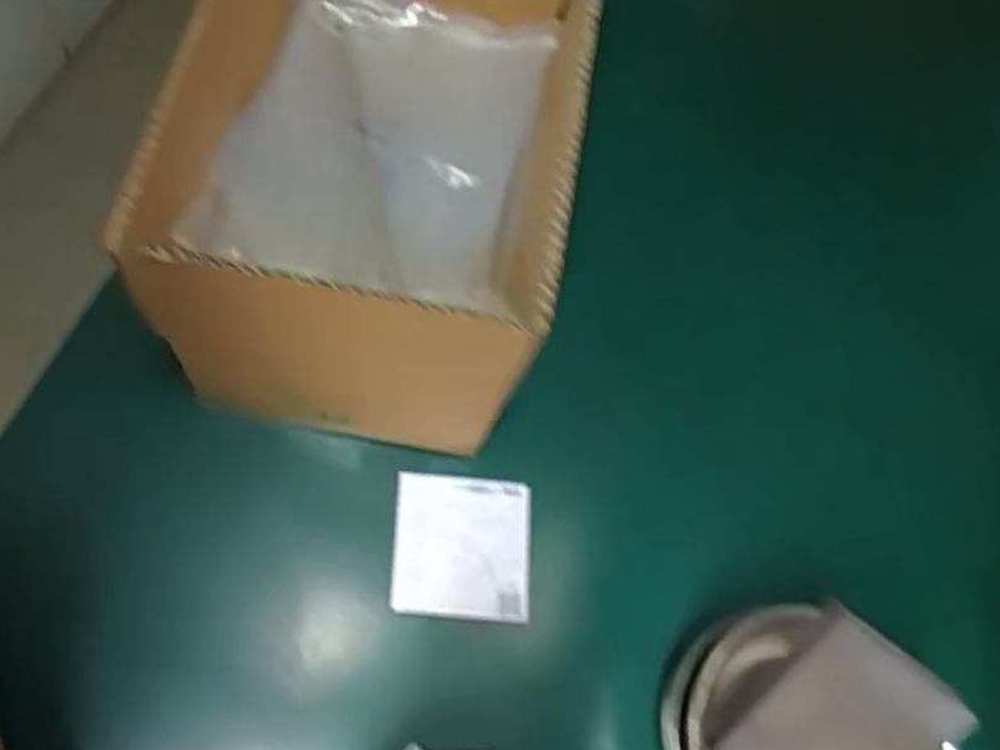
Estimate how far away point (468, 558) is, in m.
0.47
